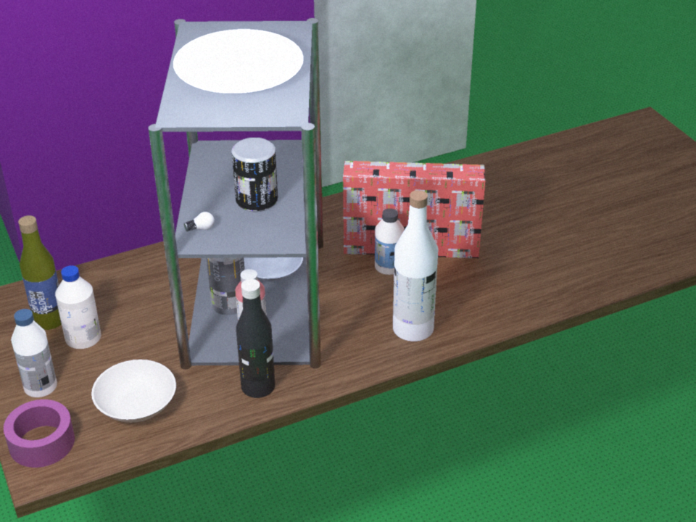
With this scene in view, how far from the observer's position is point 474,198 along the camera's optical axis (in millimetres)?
2193

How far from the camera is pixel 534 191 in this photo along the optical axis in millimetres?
2463

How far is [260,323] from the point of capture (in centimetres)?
189.6

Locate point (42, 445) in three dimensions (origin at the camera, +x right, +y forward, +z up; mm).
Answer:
(-491, 1841, -297)

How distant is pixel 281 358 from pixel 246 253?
251 mm

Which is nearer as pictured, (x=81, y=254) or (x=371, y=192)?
(x=371, y=192)

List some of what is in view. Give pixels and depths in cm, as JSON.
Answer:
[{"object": "plate", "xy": [238, 61], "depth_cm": 188.6}]

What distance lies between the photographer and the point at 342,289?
221.3 cm

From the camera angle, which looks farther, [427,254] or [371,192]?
[371,192]

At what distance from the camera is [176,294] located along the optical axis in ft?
6.34

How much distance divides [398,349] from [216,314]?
1.149 feet

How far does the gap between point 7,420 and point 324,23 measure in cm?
173.7

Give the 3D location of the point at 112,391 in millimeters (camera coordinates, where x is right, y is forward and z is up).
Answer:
(-408, 1984, -226)

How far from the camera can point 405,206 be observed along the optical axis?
2215 millimetres

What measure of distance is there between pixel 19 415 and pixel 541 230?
3.598ft

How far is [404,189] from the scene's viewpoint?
86.25 inches

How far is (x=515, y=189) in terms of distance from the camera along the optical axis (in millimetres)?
2469
